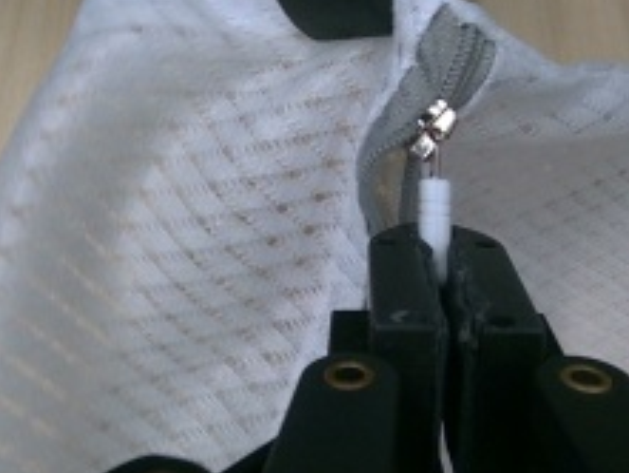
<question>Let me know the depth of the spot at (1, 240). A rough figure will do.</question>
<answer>0.16 m</answer>
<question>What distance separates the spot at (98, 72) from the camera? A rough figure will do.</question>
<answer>0.17 m</answer>
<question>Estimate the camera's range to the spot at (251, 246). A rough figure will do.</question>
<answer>0.16 m</answer>
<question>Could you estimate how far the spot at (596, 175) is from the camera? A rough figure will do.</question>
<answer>0.16 m</answer>
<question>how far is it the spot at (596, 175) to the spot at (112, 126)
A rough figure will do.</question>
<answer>0.13 m</answer>
